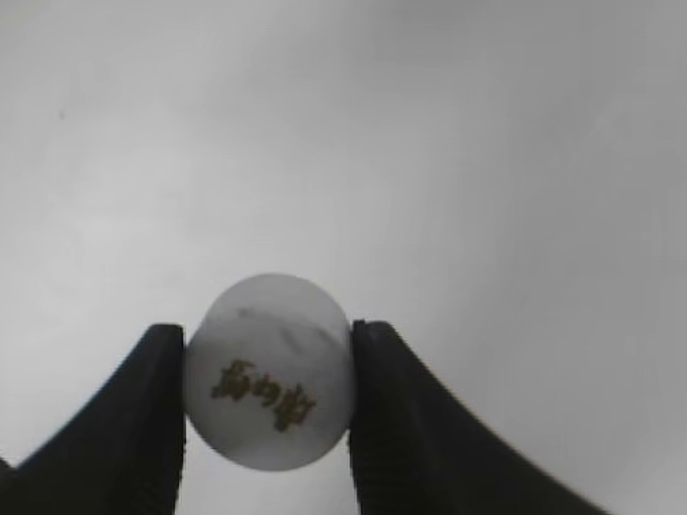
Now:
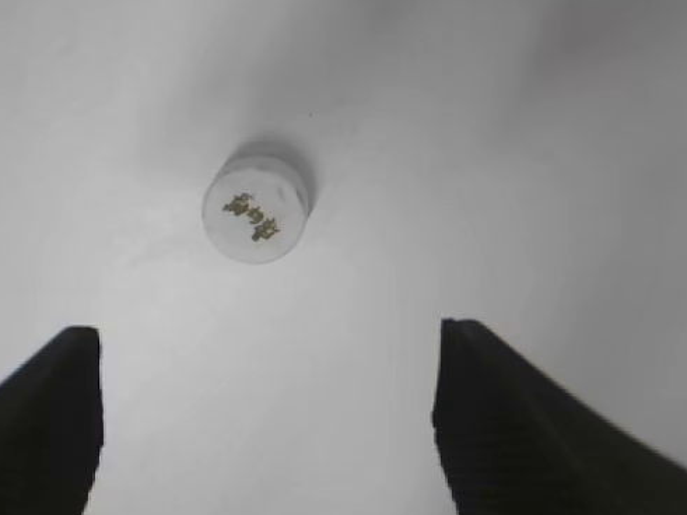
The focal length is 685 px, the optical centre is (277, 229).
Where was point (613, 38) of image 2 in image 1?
[475, 238]
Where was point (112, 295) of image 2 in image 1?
[127, 345]
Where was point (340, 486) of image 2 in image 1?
[261, 500]
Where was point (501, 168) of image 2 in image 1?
[399, 303]
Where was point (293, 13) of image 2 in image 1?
[285, 186]
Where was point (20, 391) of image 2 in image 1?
on the gripper
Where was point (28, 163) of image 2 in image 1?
[89, 247]
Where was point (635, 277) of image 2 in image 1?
[472, 384]
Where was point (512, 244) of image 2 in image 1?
hidden
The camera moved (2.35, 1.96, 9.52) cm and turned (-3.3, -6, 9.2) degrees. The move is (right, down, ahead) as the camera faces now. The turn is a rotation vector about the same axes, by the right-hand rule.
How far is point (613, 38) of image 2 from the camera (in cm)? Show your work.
In image 1: (475, 238)
Lens distortion: small
Corrected for the turn = (475, 238) rotated by (3.3, 6, -9.2) degrees = (551, 159)
Disparity in y = 159 - 38 = 121 px
Pixels from centre = 159 - 229 = -70 px
Depth = (focal length * move down - pixels from centre * move ahead) / disparity = (685 * 1.96 - (-70) * 9.52) / 121 = (1342.6 - (-666.4)) / 121 = 2009 / 121 = 16.6 cm
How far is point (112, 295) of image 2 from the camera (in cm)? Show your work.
In image 1: (127, 345)
Lens distortion: small
Corrected for the turn = (127, 345) rotated by (3.3, 6, -9.2) degrees = (218, 320)
Disparity in x = 218 - 112 = 106 px
Pixels from centre = 218 - 277 = -59 px
Depth = (focal length * move right - pixels from centre * move ahead) / disparity = (685 * 2.35 - (-59) * 9.52) / 106 = (1609.75 - (-561.68)) / 106 = 2171.43 / 106 = 20.5 cm
